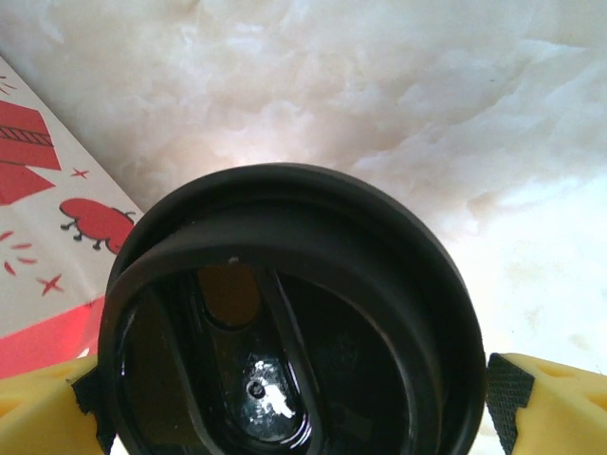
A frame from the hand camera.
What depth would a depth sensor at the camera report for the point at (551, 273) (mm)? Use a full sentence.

From the lens, the point at (551, 273) is about 165 millimeters away.

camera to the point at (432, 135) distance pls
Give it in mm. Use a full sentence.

The point at (432, 135) is at a depth of 166 millimeters.

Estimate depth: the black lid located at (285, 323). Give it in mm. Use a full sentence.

The black lid located at (285, 323) lies at roughly 77 millimeters from the camera.

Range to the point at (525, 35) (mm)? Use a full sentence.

Measured from the camera, the point at (525, 35) is 149 millimeters away.

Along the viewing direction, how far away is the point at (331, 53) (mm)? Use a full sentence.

The point at (331, 53) sits 170 millimeters from the camera.

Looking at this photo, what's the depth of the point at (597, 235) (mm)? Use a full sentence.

By my estimate, the point at (597, 235) is 157 millimeters from the camera.

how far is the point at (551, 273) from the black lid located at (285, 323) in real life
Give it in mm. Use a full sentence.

Measured in 3D, the distance from the black lid located at (285, 323) to the point at (551, 273) is 144 millimeters.

